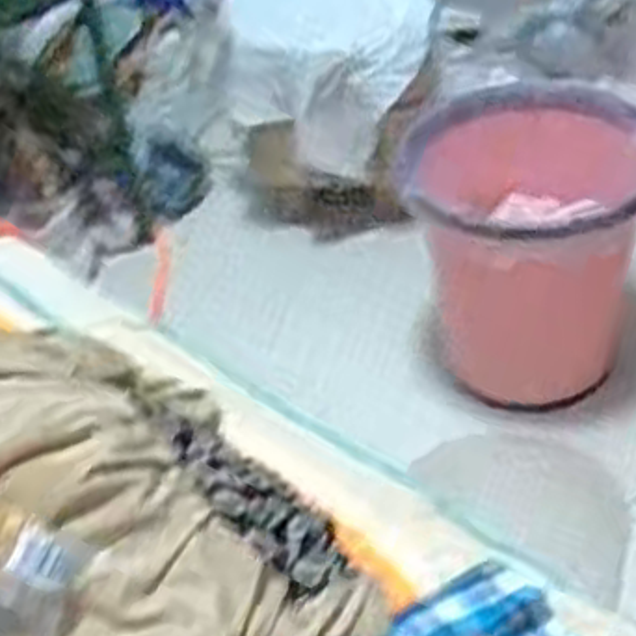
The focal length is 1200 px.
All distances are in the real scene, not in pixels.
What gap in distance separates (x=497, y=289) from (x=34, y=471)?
0.794 meters

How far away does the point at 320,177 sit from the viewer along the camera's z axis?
1524 millimetres

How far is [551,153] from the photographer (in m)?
1.288

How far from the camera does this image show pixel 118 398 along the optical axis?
0.642m

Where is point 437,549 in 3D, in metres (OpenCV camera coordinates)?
(0.067, 0.129, 0.658)

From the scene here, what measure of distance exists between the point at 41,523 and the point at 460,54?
1317 millimetres

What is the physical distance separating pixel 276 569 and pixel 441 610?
89 millimetres

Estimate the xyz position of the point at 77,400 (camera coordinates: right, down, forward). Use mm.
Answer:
(-128, 44, 642)

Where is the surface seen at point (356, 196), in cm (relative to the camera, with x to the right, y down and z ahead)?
(4.9, -15.2, 152.5)

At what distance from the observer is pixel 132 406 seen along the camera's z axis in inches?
25.18

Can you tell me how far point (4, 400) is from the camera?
65.6cm

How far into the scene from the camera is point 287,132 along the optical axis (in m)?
1.494

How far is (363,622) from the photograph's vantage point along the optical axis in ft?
1.892

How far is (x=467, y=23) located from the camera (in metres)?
1.887

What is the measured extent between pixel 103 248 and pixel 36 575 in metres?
1.064

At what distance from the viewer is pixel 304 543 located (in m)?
0.601

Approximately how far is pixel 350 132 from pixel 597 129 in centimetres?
35.0
